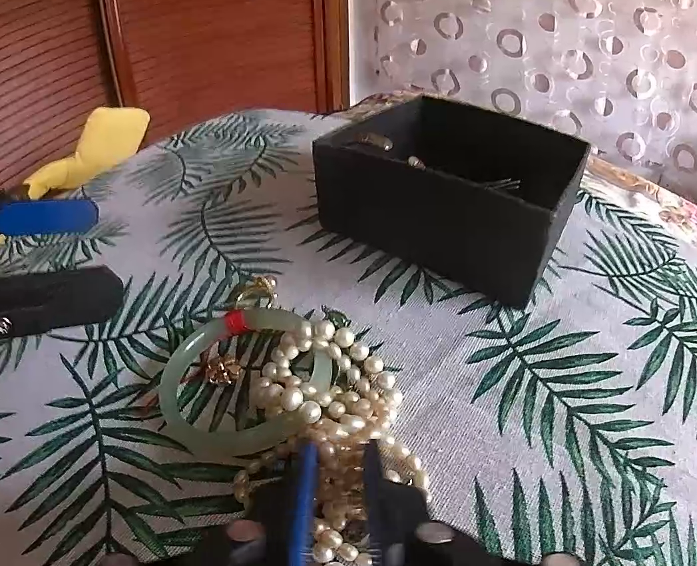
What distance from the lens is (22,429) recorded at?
0.139 m

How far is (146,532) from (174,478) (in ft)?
0.078

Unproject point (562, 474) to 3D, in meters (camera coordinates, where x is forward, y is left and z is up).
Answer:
(0.125, -0.081, -0.067)

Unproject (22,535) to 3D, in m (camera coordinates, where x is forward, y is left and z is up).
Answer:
(0.101, 0.132, -0.094)

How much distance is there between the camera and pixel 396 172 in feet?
0.624

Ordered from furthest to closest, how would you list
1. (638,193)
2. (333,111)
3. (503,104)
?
(503,104) → (333,111) → (638,193)

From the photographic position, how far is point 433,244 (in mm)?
201

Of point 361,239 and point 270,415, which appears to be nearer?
point 270,415

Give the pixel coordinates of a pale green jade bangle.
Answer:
(182, 409)

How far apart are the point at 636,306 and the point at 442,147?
175 millimetres

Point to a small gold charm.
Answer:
(224, 371)

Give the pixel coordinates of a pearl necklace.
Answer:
[335,409]

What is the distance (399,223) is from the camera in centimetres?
20.7

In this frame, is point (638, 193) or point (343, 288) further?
point (638, 193)

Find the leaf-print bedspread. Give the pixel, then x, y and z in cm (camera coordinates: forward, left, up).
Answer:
[641, 382], at (15.3, -13.9, -4.0)

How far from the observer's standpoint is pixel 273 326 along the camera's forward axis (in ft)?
0.562

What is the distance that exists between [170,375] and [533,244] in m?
0.165

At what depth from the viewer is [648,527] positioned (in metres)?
0.102

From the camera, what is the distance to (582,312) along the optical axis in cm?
18.9

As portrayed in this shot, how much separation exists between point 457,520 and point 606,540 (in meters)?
0.059

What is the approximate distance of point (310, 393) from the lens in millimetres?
135
